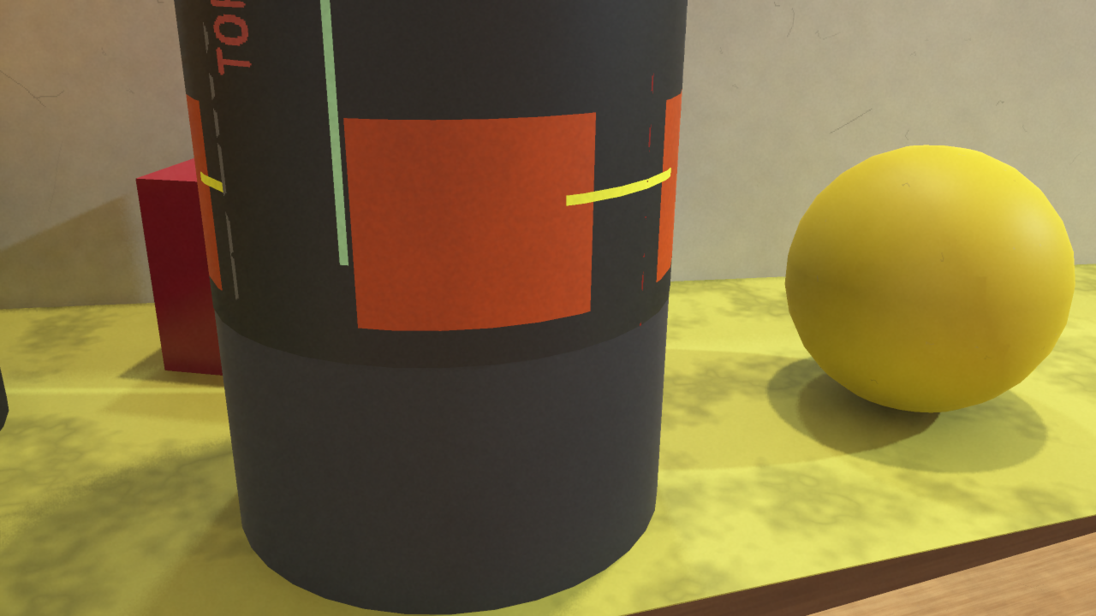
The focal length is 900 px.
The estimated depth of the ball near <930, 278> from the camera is 16.6 centimeters.
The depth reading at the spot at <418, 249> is 11.3 centimeters.
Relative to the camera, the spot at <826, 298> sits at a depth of 17.9 centimeters.
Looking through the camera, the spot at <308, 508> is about 13.1 centimeters away.
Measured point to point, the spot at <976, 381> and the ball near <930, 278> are 2.4 centimeters apart.
